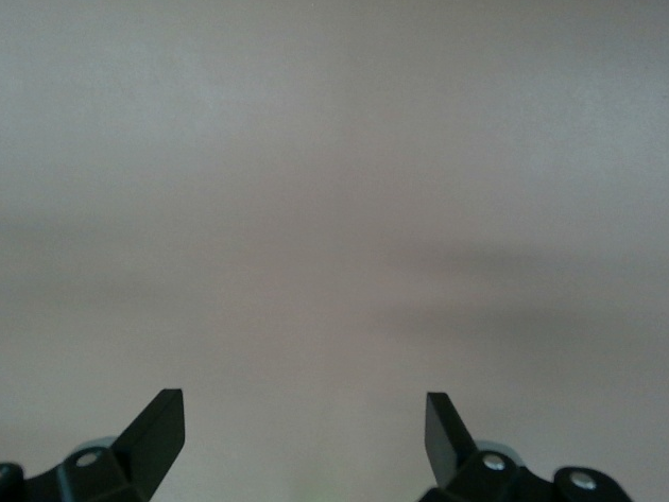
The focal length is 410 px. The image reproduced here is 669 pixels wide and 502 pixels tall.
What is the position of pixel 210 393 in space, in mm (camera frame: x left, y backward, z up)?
(178, -591, -205)

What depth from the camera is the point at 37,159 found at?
52.8 cm

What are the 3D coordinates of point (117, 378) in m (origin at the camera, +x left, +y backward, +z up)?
(0.314, -0.591, -0.184)

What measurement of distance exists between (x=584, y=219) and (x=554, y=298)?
0.362ft

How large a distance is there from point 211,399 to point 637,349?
1.962 feet

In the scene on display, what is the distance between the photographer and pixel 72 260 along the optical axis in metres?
0.56

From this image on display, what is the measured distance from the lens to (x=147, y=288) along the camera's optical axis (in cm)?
56.0

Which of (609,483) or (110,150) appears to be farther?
(110,150)

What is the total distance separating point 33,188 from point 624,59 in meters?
0.76

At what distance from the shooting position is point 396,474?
24.00 inches

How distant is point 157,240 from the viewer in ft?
1.79

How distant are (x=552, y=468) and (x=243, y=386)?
46.6cm

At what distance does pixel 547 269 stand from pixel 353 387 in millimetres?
309

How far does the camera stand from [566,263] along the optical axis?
1.753 ft

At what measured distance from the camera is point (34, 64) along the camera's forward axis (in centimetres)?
50.3

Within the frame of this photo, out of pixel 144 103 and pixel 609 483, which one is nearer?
pixel 609 483

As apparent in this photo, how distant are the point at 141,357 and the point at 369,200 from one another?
38.9 cm

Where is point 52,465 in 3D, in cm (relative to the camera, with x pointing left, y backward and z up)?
(43.2, -62.6, -32.9)

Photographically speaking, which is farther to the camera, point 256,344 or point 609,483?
point 256,344

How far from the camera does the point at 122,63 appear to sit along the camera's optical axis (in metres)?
0.50

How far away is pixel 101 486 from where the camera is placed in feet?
0.31
